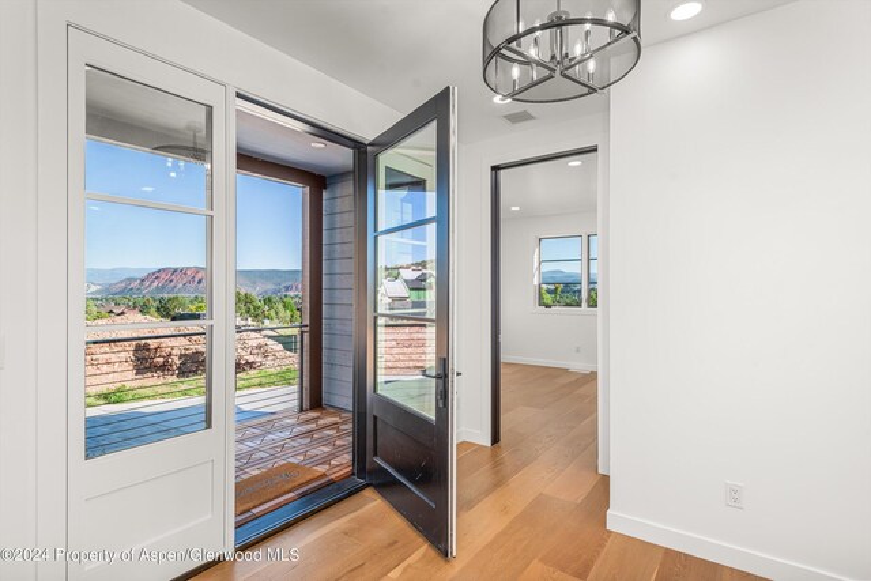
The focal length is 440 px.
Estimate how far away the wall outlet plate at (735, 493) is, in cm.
212.1
